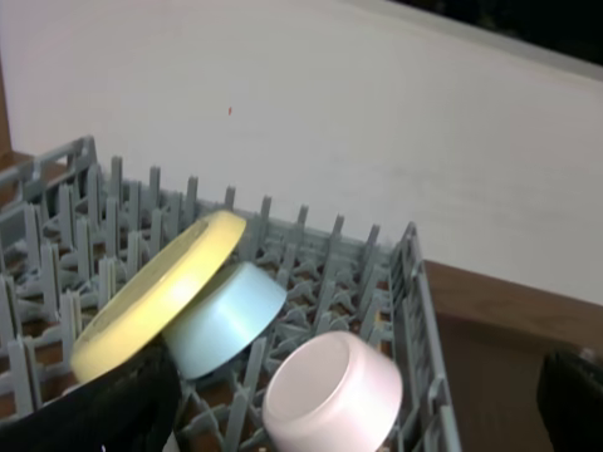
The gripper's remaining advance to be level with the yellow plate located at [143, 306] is 15.5 centimetres.
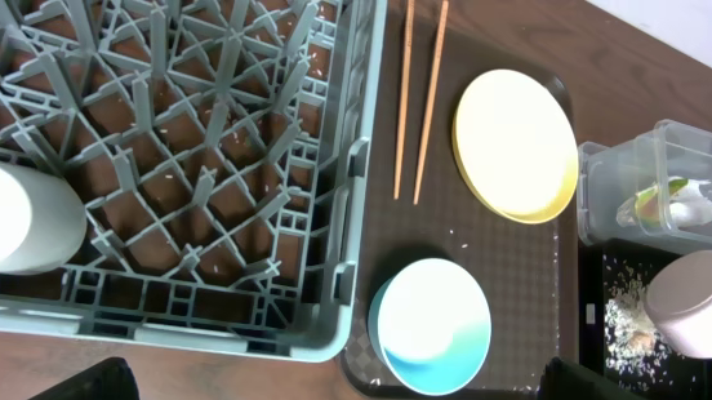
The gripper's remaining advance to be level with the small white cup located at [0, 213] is 13.3 centimetres.
